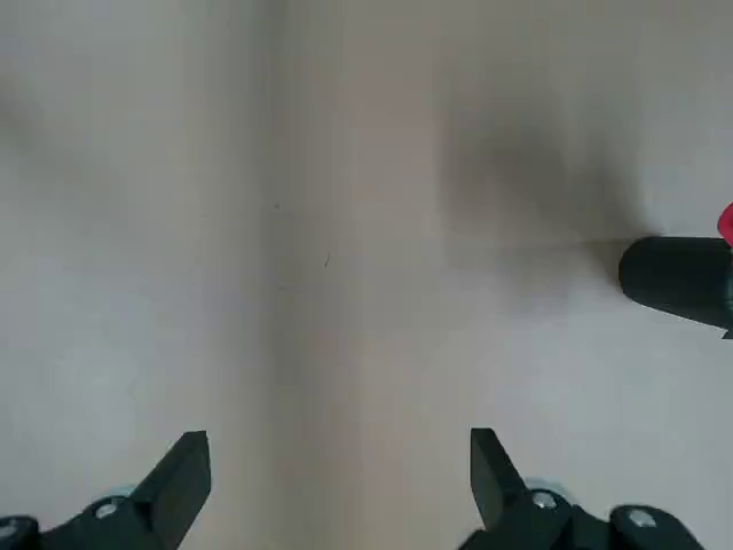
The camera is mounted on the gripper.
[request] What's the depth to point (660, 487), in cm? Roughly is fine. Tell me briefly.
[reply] From where the picture was taken, point (660, 487) is about 64 cm away.
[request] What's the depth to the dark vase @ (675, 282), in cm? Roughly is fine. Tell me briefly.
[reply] From where the picture was taken, the dark vase @ (675, 282) is about 48 cm away.
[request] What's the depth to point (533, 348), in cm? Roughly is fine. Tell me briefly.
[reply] From where the picture was taken, point (533, 348) is about 62 cm away.
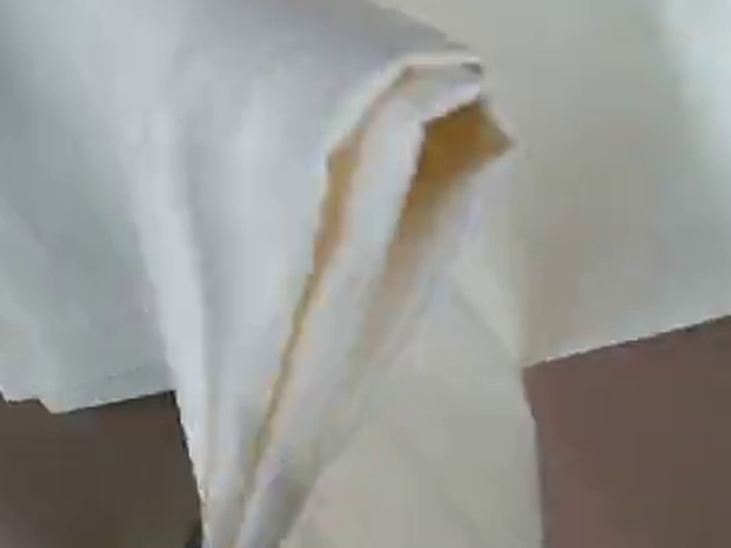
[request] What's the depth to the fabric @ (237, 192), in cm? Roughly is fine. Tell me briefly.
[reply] From where the picture was taken, the fabric @ (237, 192) is about 13 cm away.
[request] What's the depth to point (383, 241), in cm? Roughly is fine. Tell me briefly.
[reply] From where the picture was taken, point (383, 241) is about 14 cm away.
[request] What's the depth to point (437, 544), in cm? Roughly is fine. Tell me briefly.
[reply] From where the picture was taken, point (437, 544) is about 34 cm away.
